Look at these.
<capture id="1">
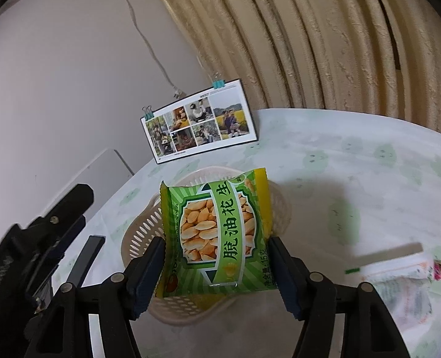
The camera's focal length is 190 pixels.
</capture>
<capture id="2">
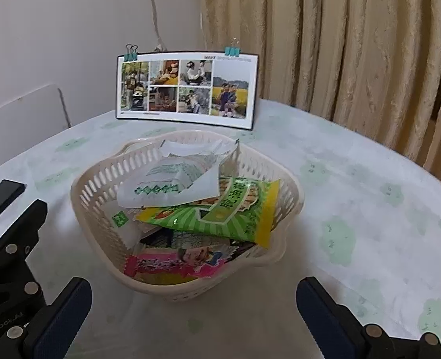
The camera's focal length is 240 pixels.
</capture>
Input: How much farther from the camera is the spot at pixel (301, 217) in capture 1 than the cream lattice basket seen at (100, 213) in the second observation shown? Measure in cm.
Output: 4.2
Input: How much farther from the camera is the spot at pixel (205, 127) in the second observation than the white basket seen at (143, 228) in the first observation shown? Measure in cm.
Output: 22.6
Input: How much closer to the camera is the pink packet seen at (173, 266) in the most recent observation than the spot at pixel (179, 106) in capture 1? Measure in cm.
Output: 29.4
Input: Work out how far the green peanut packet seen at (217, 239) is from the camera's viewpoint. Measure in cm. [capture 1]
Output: 10.8
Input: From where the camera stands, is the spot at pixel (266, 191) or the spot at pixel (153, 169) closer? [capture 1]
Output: spot at pixel (266, 191)
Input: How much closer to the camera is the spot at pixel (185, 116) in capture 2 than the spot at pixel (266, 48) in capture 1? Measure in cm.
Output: 21.8
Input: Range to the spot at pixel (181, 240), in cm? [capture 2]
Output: 16.3
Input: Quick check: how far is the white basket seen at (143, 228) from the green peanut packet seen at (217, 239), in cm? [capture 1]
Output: 15.3
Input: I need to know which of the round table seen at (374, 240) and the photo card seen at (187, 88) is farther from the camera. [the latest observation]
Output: photo card
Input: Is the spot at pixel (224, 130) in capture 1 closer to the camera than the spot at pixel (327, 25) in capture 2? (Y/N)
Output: Y.
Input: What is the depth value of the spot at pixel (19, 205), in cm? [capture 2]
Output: 25.7
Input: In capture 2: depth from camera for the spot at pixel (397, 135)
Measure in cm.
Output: 65.0
